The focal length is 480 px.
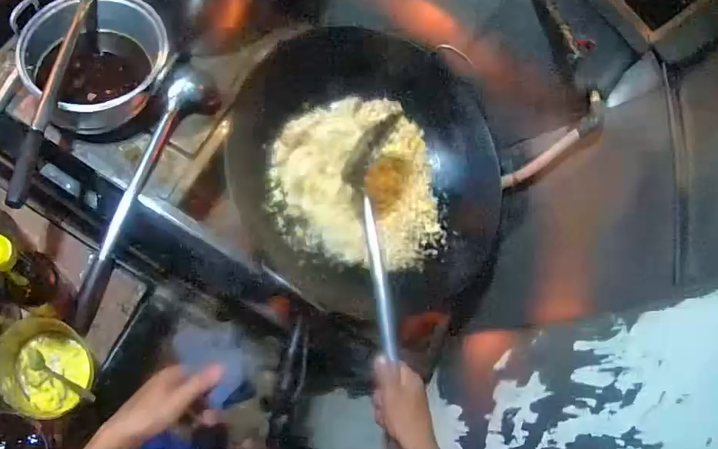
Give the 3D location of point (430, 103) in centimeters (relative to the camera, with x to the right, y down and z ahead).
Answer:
(13.5, -21.8, 84.2)

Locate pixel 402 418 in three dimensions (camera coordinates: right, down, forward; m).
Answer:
(0.057, 0.220, 0.513)

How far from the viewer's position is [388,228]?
2.598ft

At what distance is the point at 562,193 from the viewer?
0.849 metres

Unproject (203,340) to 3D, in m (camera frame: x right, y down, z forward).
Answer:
(-0.166, 0.127, 0.485)

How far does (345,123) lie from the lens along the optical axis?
31.52 inches

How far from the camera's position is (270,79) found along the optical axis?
0.761 m

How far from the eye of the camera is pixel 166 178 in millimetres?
661

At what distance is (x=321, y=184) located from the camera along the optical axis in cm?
78.8

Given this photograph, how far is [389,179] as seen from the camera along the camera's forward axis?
0.793 m

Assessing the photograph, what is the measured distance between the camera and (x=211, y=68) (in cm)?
72.6

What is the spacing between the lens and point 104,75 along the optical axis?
626mm
